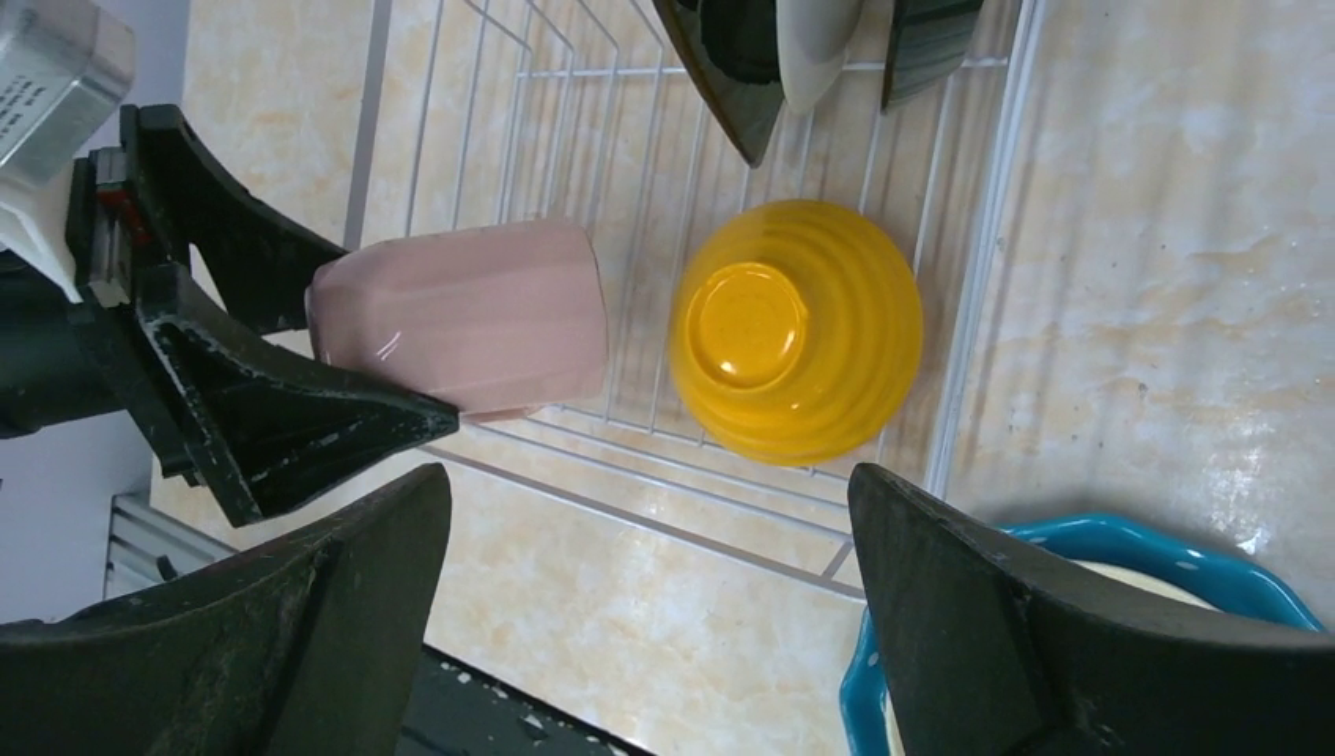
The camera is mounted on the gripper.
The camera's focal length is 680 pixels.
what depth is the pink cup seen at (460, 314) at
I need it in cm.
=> around 26.1 cm
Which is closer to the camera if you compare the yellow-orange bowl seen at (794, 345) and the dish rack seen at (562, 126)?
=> the yellow-orange bowl
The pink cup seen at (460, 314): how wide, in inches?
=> around 3.0 in
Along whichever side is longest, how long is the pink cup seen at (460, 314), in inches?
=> around 4.3 in
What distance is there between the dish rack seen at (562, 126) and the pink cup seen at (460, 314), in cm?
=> around 21.0 cm
